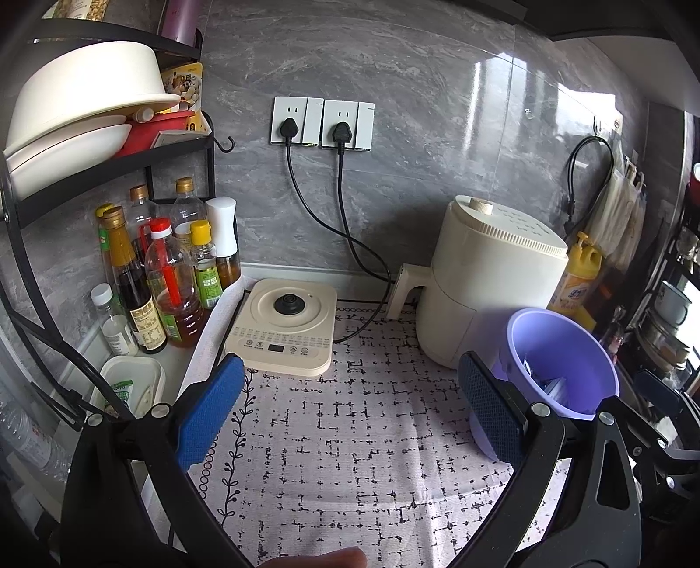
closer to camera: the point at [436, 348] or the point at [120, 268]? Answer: the point at [120, 268]
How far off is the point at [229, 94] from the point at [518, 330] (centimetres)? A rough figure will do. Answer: 60 centimetres
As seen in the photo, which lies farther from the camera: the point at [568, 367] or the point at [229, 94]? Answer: the point at [229, 94]
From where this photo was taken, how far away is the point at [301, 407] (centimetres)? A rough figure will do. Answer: 34 centimetres
